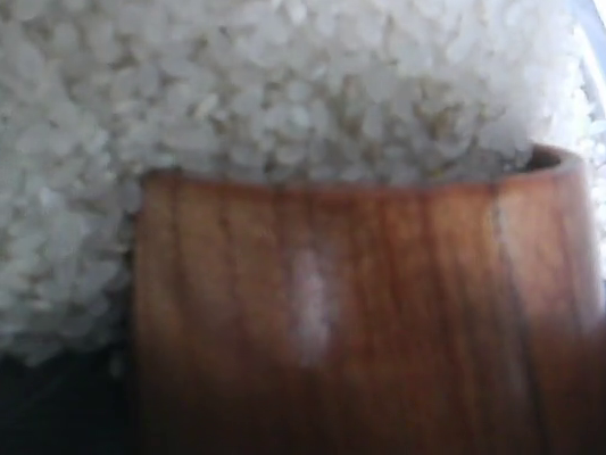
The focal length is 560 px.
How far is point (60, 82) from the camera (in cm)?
7.1
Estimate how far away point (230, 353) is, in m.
0.068
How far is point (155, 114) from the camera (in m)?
0.075
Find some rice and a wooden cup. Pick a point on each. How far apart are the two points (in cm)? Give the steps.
Rice: pixel (339, 55), depth ≈ 8.2 cm
Wooden cup: pixel (360, 306), depth ≈ 6.6 cm
Gap across the image ≈ 3.3 cm
Depth gap = 8.2 − 6.6 = 1.6 cm
Distance = √(gap across the image² + depth gap²) = √(3.3² + 1.6²) = 3.7 cm
